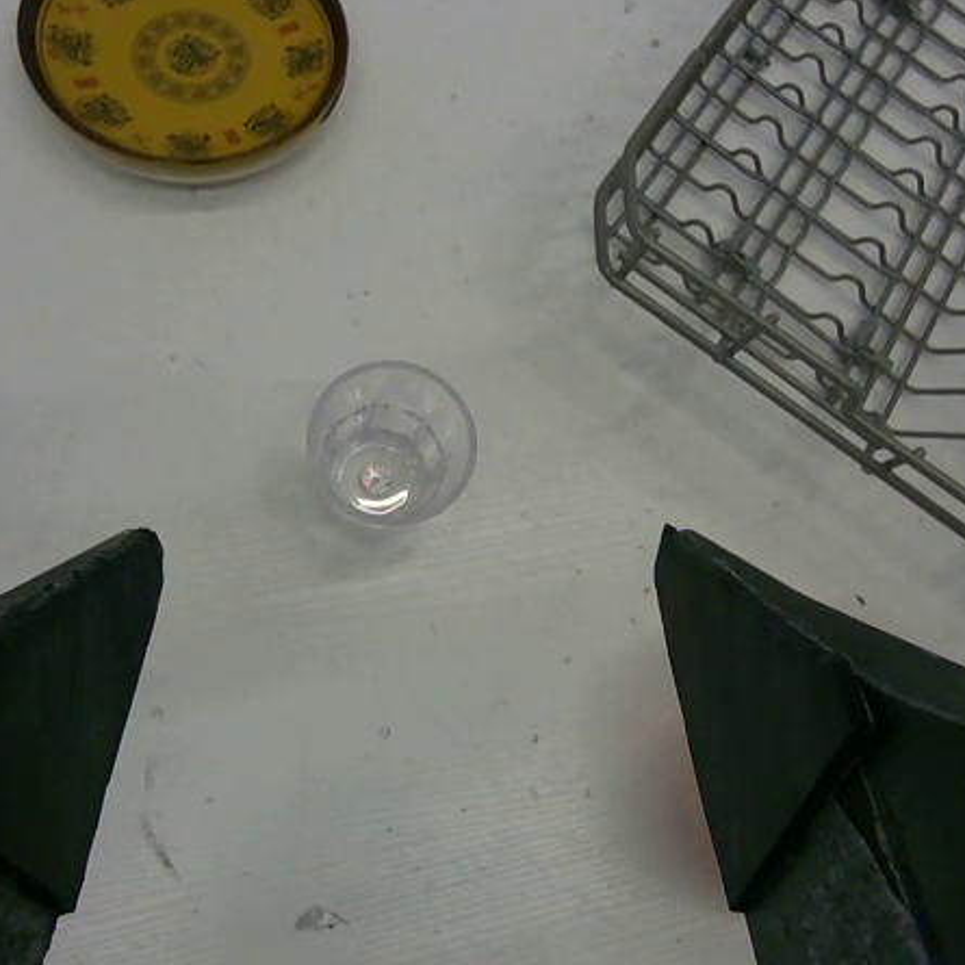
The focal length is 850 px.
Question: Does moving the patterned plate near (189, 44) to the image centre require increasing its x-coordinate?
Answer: yes

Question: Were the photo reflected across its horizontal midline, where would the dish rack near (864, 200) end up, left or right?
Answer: right

